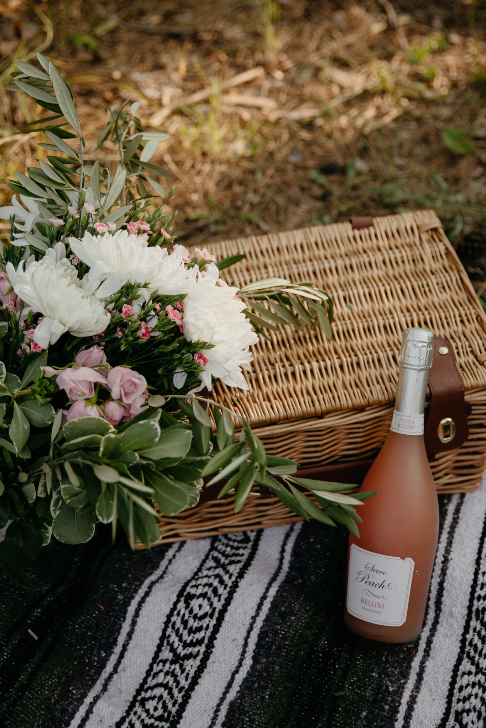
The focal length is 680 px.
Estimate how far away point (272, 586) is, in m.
0.77
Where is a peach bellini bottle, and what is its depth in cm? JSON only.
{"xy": [397, 516], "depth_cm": 68.9}
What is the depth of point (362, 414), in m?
0.73
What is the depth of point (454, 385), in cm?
72.3
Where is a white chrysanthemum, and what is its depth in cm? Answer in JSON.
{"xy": [219, 330], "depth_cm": 56.0}
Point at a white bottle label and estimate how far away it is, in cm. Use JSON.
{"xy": [378, 587], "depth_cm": 67.7}
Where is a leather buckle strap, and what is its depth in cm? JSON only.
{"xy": [446, 402], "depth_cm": 72.4}
